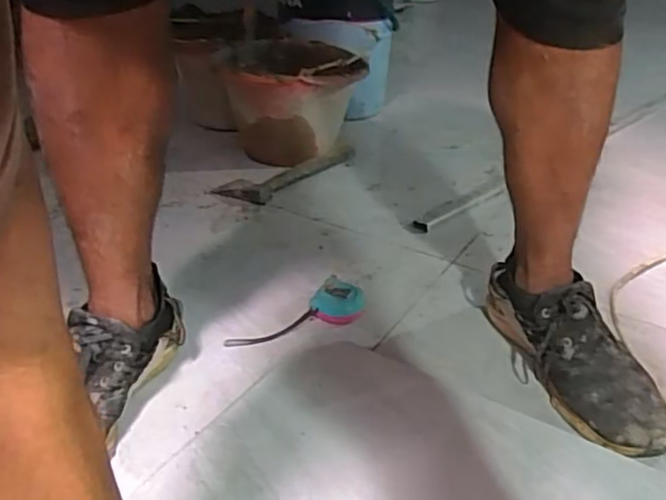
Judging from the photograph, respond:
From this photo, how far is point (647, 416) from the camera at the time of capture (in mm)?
655

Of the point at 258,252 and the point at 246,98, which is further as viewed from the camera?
the point at 246,98

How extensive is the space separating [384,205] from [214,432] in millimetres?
631

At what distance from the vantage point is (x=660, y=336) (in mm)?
846

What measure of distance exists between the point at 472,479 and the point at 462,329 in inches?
10.74

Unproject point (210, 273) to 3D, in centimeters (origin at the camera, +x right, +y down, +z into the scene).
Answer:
(-18.0, 3.4, 94.0)

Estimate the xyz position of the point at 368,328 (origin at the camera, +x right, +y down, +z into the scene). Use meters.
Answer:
(0.046, 0.103, 0.839)

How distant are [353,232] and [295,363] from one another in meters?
0.36

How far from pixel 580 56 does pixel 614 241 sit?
582mm

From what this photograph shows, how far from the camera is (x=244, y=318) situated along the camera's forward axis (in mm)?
843

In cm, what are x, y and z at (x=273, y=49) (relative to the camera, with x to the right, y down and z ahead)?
(-13.0, -43.5, 139.0)

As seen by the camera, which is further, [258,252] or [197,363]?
[258,252]

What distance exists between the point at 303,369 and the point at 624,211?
2.489 feet

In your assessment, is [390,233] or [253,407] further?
[390,233]

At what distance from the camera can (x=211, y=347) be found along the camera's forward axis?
2.561 feet

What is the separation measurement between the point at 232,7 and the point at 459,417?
118.3 cm

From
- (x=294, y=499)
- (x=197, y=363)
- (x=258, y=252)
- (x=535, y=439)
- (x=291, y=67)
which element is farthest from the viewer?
(x=291, y=67)

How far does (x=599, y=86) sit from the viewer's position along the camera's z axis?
593mm

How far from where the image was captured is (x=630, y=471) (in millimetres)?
599

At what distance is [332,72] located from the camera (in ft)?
3.98

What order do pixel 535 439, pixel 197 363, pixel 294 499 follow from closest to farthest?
1. pixel 294 499
2. pixel 535 439
3. pixel 197 363

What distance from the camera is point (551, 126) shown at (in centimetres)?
62.2

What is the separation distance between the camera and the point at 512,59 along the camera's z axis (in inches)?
24.06
